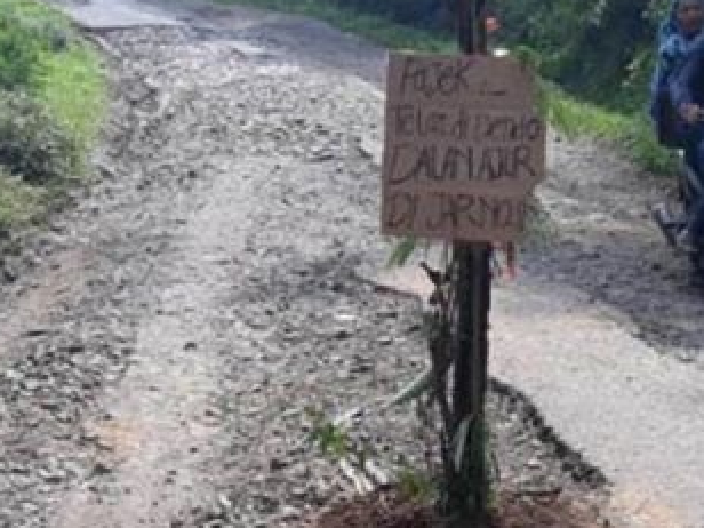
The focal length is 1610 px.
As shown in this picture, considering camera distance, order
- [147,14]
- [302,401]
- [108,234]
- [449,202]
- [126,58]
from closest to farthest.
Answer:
[449,202] → [302,401] → [108,234] → [126,58] → [147,14]

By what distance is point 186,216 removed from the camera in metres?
11.3

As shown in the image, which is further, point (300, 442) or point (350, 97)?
point (350, 97)

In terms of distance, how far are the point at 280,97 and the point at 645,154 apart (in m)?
4.71

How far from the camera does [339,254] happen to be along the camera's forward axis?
971cm

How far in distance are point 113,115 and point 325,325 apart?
9.59 metres

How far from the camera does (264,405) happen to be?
21.9 ft

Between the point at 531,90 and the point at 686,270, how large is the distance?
5.38 meters

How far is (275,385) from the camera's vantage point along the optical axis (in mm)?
7000

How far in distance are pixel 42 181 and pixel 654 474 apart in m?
8.19

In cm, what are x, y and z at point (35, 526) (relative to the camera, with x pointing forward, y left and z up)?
(541, 104, -86)

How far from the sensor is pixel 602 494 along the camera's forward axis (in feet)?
17.2

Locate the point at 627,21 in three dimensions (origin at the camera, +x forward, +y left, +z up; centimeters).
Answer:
(1898, -329, 289)

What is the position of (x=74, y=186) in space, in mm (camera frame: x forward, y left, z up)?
(12854, 2191, 617)

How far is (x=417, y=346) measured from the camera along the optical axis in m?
7.49

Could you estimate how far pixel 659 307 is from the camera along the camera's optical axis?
845cm

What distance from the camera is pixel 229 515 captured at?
5.41 metres

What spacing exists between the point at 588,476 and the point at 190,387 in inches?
84.8

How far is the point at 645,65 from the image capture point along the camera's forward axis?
678 inches

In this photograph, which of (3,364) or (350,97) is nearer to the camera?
(3,364)

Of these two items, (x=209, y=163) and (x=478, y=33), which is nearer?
(x=478, y=33)

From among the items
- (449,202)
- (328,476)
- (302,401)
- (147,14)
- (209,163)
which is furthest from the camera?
(147,14)

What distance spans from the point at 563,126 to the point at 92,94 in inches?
538
